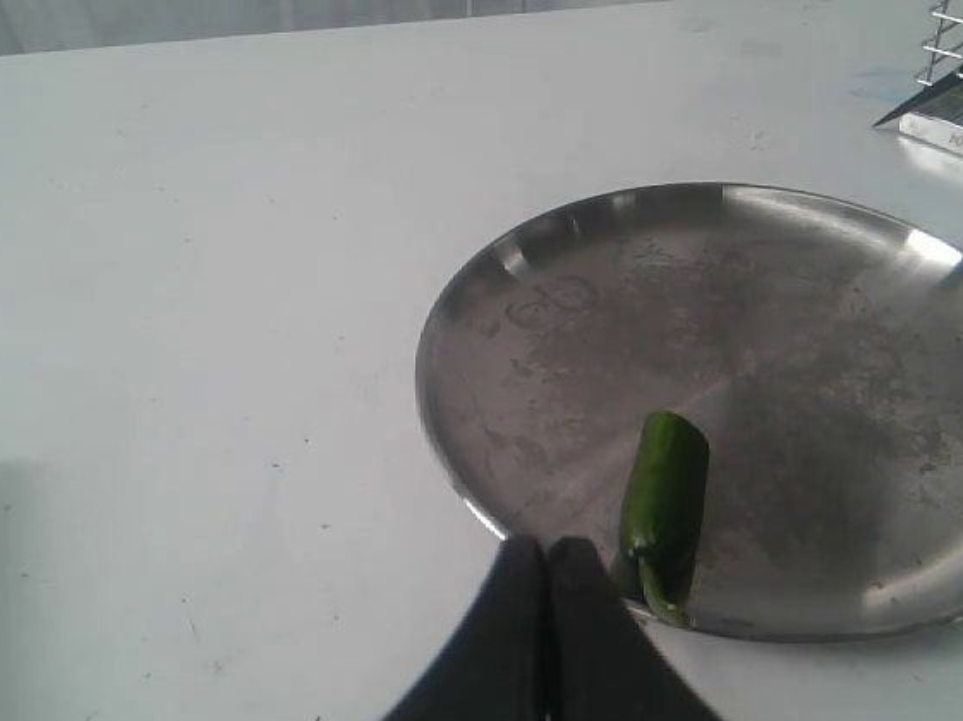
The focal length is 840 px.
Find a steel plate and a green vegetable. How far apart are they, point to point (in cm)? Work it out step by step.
Steel plate: at (886, 402), depth ~ 32.7 cm
Green vegetable: at (665, 493), depth ~ 26.9 cm
Gap across the image ~ 9.8 cm
Depth gap = 32.7 - 26.9 = 5.8 cm
Straight-line distance = sqrt(gap across the image**2 + depth gap**2) = sqrt(9.8**2 + 5.8**2) = 11.4 cm
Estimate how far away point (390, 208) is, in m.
0.454
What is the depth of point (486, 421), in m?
0.319
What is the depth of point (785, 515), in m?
0.286
